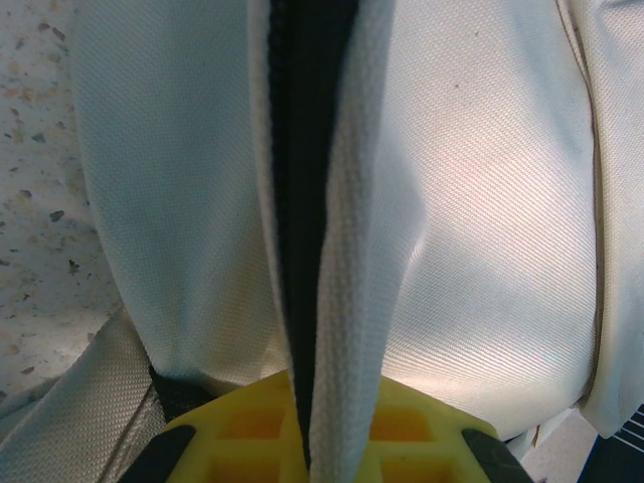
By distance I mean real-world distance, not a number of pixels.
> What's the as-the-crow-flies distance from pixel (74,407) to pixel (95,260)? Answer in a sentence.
In the real scene, pixel (74,407) and pixel (95,260) are separated by 4.1 centimetres, point to point.
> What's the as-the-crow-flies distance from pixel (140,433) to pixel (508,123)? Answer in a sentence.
In the real scene, pixel (140,433) and pixel (508,123) are separated by 14.9 centimetres, point to point.
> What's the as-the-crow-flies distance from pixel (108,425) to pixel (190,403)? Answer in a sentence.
In the real scene, pixel (108,425) and pixel (190,403) are separated by 2.0 centimetres, point to point.
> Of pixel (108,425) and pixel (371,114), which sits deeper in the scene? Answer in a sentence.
Between pixel (108,425) and pixel (371,114), the object deeper in the scene is pixel (108,425).
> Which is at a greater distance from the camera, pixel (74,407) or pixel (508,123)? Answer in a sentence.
Depth comparison of pixel (74,407) and pixel (508,123): the farther is pixel (508,123).
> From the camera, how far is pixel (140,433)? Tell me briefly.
Measured from the camera, pixel (140,433) is 10.2 centimetres away.
